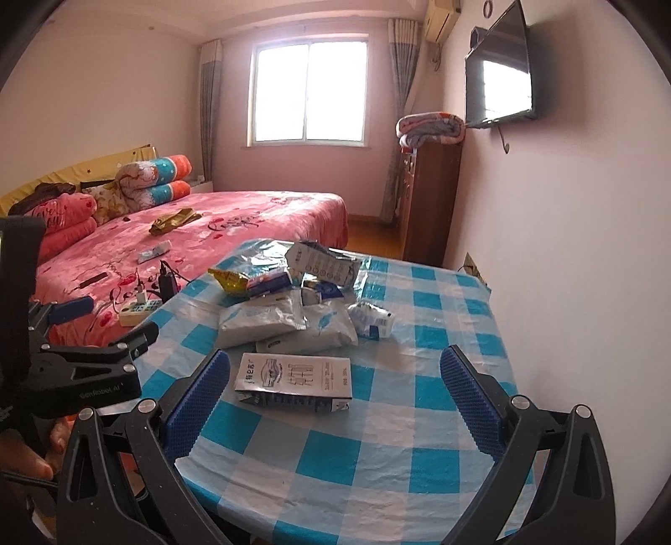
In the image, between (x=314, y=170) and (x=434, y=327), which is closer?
(x=434, y=327)

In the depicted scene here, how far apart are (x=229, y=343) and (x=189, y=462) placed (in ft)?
0.577

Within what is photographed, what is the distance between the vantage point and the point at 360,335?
0.386m

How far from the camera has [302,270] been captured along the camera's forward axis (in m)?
0.487

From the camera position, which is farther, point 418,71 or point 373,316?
point 418,71

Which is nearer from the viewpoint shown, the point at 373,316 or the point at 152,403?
the point at 152,403

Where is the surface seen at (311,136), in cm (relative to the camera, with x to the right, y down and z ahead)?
(-29.4, -162.7, 265.4)

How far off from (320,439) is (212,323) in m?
0.251

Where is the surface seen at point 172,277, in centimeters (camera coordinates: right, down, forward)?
(-40.8, 0.2, 54.8)

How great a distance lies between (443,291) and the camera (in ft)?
1.680

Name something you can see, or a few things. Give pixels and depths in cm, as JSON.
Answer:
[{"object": "flattened milk carton", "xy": [294, 384], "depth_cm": 26.3}, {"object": "crumpled wrapper", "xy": [370, 321], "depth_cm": 38.0}]

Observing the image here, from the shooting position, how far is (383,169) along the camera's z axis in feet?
8.592

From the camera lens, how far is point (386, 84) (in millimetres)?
2139

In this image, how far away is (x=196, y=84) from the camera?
228.1 cm

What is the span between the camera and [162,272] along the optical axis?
20.84 inches

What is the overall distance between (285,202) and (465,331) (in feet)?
4.781

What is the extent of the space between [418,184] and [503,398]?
1.742m

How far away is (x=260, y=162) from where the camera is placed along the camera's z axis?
9.217 feet
